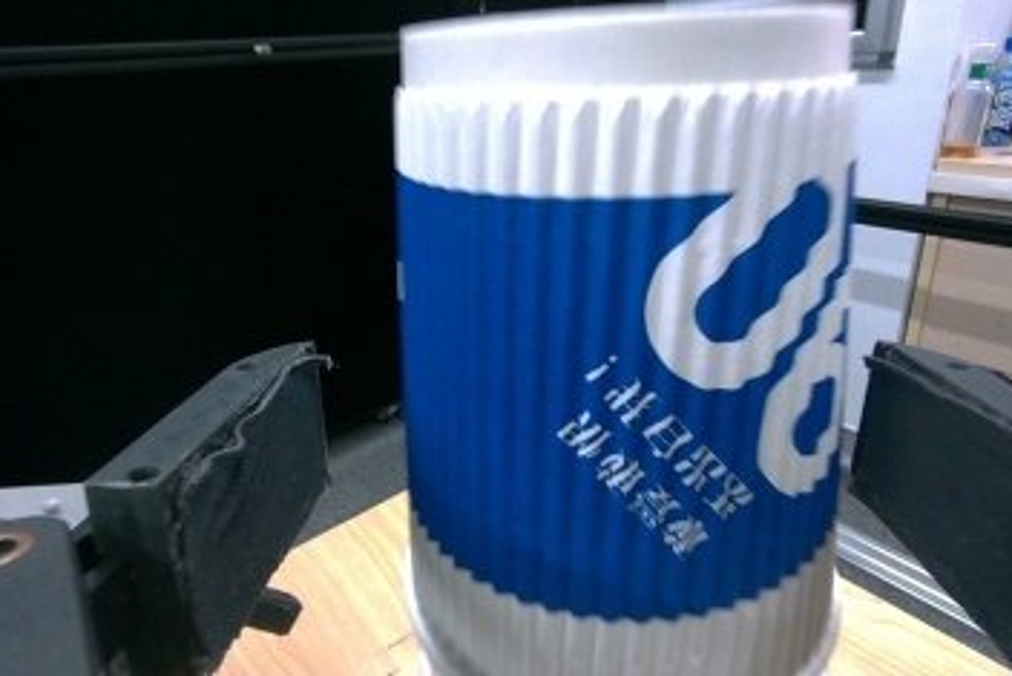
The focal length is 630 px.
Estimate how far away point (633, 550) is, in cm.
7.5
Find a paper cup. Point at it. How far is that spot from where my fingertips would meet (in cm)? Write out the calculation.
Where the fingertips would meet: at (585, 366), depth ≈ 11.2 cm
Paper cup: at (625, 136), depth ≈ 6.3 cm
Forward = object depth − fingertip depth = 6.3 − 11.2 = -4.9 cm
Right of the fingertips ≈ 0.0 cm
Down from the fingertips ≈ -2.6 cm
Straight-line distance = √(forward² + right² + down²) = √((-4.9)² + 0.0² + (-2.6)²) = 5.5 cm
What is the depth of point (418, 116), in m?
0.076
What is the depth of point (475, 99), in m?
0.068
